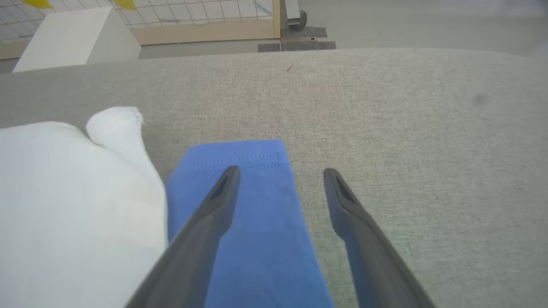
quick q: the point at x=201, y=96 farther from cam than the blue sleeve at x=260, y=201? Yep.
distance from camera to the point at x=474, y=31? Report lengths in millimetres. 682
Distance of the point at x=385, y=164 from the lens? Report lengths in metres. 0.139
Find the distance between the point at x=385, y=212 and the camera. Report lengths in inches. 5.0
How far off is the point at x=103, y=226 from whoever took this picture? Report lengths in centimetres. 12.1
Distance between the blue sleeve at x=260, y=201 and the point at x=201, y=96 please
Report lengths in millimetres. 102
